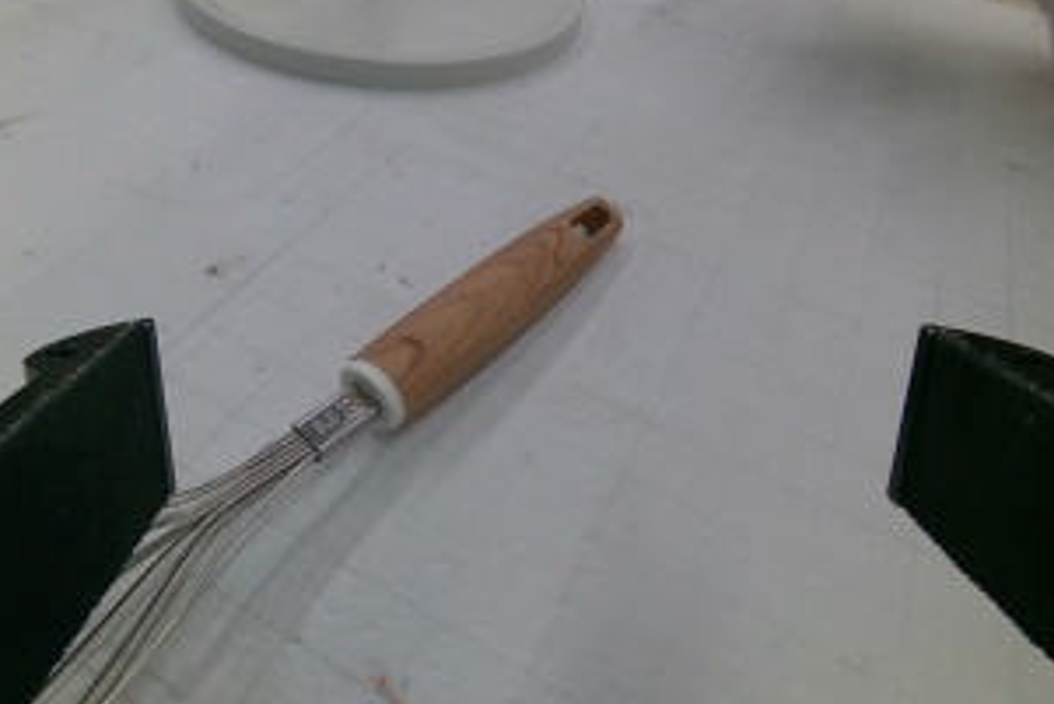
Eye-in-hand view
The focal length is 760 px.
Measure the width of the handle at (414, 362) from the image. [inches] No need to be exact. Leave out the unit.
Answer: 1
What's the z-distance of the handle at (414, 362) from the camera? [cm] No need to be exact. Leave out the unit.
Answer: 19
